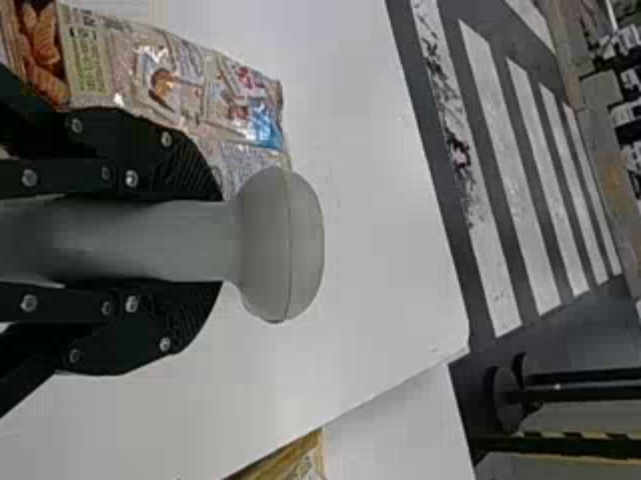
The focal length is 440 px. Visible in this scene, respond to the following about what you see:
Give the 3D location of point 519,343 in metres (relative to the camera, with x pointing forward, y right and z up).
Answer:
(2.491, 1.186, -0.613)

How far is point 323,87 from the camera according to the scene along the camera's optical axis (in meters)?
0.50

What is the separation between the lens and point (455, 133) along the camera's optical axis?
2591 millimetres

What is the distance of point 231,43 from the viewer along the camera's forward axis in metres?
0.42

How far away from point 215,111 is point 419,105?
7.294 ft

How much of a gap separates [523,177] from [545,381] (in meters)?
1.66

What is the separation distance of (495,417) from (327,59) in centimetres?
206.5

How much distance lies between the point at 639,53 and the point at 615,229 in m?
3.90

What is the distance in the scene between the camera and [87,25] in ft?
0.85

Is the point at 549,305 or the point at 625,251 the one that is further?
the point at 625,251

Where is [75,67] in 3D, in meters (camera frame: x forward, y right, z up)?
(0.257, -0.138, 0.099)

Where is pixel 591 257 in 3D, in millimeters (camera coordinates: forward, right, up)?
(4234, 2788, -175)

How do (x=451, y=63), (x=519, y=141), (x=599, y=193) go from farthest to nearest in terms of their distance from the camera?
1. (x=599, y=193)
2. (x=519, y=141)
3. (x=451, y=63)

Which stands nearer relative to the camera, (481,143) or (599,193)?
(481,143)

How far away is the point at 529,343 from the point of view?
260.2 centimetres

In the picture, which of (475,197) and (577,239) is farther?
(577,239)

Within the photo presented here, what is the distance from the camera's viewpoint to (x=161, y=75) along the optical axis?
286 mm

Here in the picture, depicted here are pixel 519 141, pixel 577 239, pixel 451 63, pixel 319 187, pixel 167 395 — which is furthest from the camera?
pixel 577 239

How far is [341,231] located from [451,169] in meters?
2.14

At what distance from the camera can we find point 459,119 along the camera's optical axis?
2.70m

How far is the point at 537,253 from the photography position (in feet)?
10.22

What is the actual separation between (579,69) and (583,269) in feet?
11.18

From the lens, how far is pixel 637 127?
733.8cm
